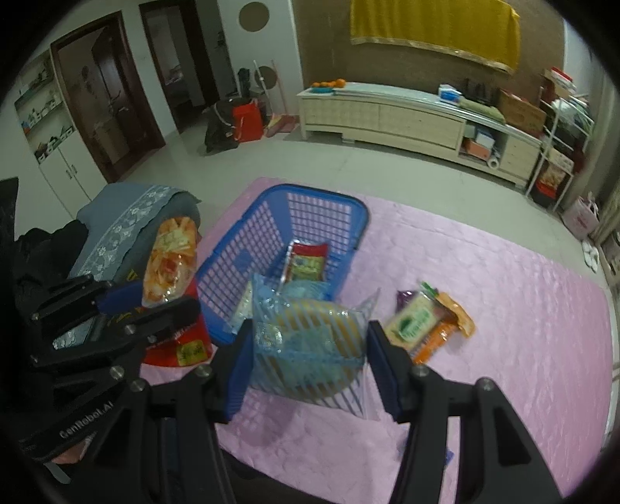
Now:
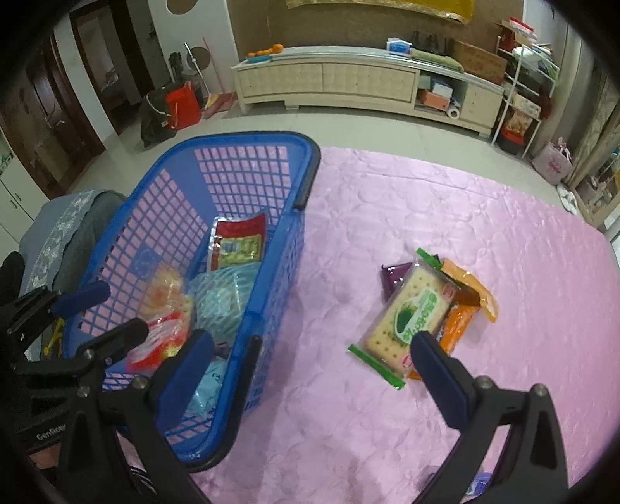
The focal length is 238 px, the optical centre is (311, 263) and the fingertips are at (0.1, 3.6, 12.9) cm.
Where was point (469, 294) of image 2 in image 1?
[452, 317]
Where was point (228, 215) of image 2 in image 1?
[301, 239]
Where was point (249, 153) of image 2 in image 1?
[325, 204]
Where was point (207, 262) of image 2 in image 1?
[284, 269]
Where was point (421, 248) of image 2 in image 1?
[425, 282]
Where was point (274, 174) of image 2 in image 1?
[339, 220]
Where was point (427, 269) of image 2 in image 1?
[426, 296]
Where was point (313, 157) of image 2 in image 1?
[368, 218]
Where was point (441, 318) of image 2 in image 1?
[431, 329]
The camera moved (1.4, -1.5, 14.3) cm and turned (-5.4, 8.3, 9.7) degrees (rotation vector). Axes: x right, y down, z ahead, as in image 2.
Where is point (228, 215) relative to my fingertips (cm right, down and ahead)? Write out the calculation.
Match in image 1: (301, 239)
Lens distortion: too large to triangulate
Depth by eye ≈ 30.0 cm
Right of the camera ≈ -11.0 cm
Down from the camera ≈ -6.5 cm
From the fingertips = (right, down, depth) − fingertips = (-11.0, -6.5, 30.0) − (0.1, 3.6, 12.9) = (-11.1, -10.1, 17.1) cm
Is that point where the fingertips would close? no
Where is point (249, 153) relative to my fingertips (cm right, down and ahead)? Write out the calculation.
Match in image 1: (325, 204)
Lens distortion: too large to triangulate
Depth by eye ≈ 21.4 cm
Right of the camera ≈ -6.2 cm
Down from the camera ≈ -11.1 cm
From the fingertips = (right, down, depth) − fingertips = (-6.2, -11.1, 21.4) − (0.1, 3.6, 12.9) = (-6.3, -14.7, 8.5) cm
Is that point where the fingertips would close? no
